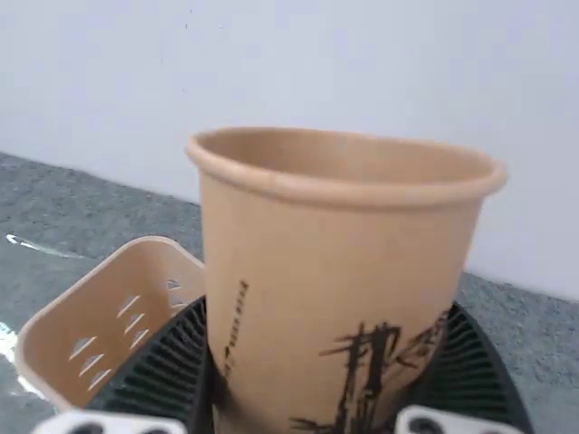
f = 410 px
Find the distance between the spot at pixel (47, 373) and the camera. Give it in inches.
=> About 6.4 in
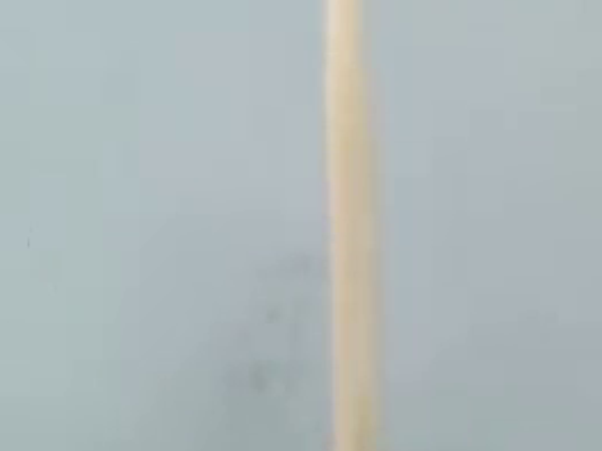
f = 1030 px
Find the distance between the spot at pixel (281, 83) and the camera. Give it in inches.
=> About 19.0 in
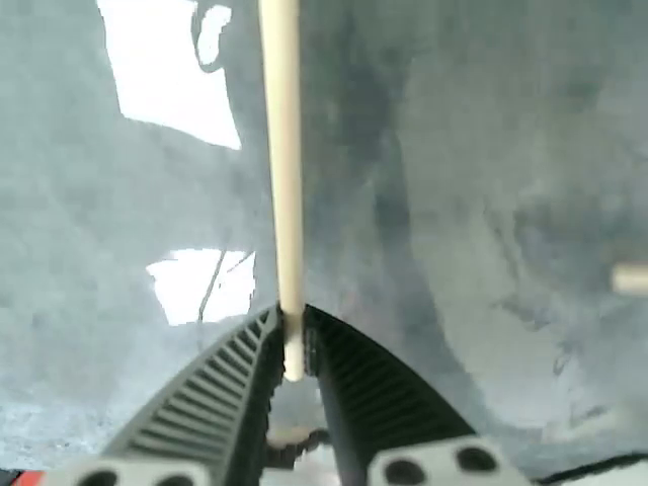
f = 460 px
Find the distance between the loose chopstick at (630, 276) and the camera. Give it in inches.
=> About 4.6 in
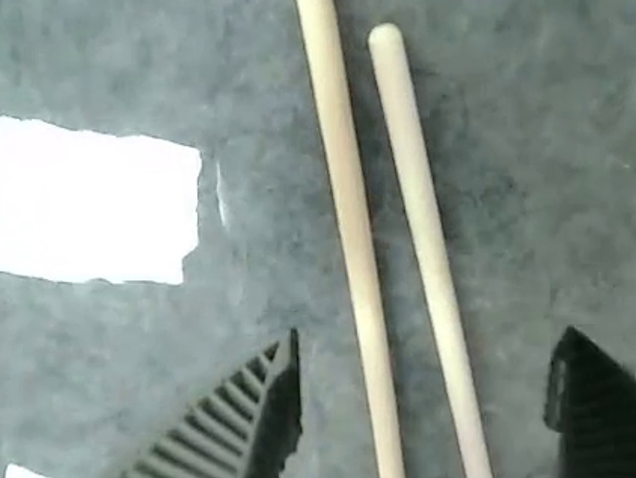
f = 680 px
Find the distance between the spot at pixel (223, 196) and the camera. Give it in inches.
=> About 5.5 in
